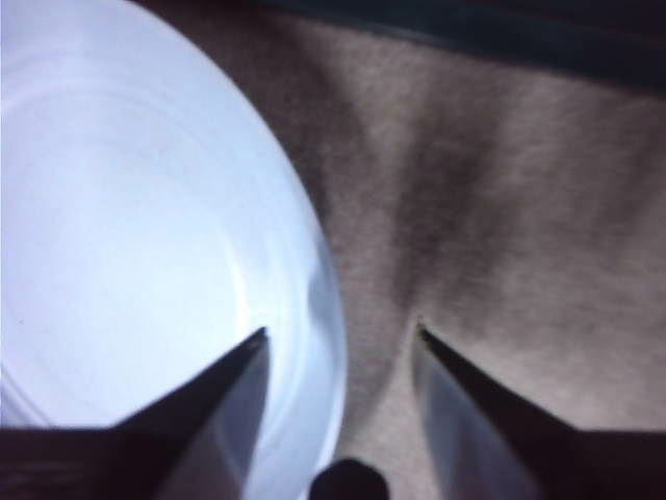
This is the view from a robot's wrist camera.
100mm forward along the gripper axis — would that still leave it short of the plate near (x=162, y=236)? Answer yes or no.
no

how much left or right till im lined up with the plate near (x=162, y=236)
Just about 63mm to the left.

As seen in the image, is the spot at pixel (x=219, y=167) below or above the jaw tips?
In the image, the spot at pixel (x=219, y=167) is above the jaw tips.

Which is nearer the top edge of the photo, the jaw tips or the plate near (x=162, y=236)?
The plate near (x=162, y=236) is nearer the top of the photo than the jaw tips.

